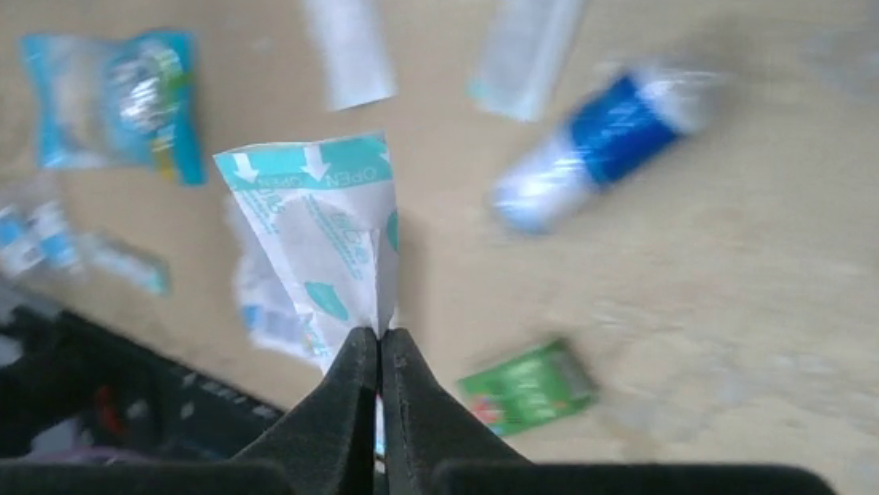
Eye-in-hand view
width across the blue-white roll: 2.9 cm.
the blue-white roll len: 9.0 cm.
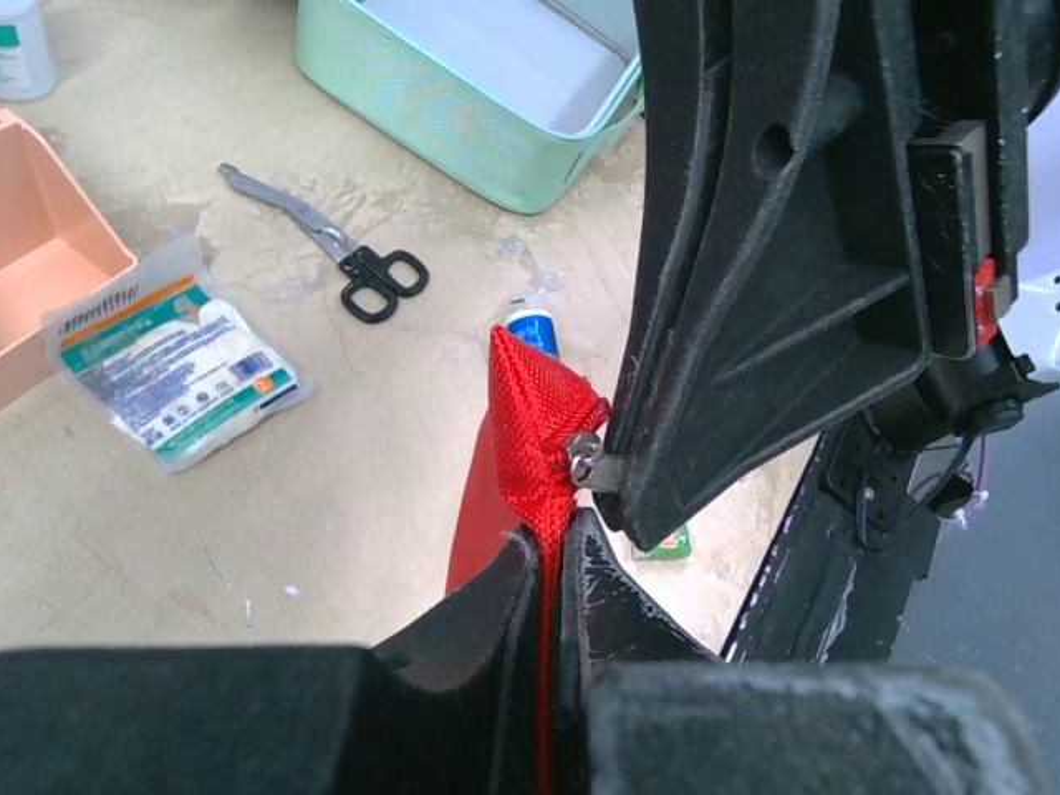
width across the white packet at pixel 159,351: 8.8 cm.
